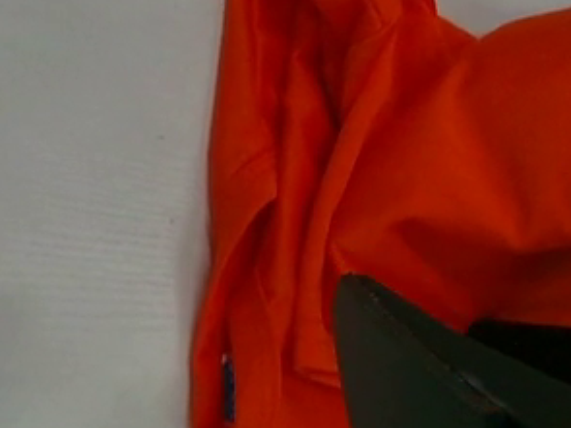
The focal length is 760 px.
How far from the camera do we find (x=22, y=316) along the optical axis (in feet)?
0.67

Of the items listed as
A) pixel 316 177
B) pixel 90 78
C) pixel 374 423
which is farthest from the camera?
pixel 316 177

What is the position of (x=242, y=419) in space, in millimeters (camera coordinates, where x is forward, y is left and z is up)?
(227, 13, -61)

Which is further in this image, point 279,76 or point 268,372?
point 279,76

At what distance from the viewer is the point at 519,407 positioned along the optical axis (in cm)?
8.6

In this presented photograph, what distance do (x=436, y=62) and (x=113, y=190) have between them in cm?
11.4

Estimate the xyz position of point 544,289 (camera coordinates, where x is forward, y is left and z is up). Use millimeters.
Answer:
(293, -93, -27)

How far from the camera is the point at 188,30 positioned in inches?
9.63

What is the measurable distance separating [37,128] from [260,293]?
0.276 feet

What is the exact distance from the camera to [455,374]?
3.81 inches

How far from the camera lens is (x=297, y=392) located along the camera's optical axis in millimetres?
240

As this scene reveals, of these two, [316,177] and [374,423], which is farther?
[316,177]

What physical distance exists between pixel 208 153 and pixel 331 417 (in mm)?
94

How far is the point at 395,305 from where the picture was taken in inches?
4.96

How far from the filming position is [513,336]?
10.82 inches

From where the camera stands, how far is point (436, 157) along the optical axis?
0.795 ft

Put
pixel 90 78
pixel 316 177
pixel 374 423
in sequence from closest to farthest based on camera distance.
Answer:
pixel 374 423 < pixel 90 78 < pixel 316 177

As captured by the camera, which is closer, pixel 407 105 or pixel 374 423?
pixel 374 423

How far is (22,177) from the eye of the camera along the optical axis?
0.21 meters

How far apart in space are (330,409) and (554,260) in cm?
9.9

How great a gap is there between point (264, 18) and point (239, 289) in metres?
0.09

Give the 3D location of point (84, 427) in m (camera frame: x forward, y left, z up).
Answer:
(0.212, 0.058, -0.061)
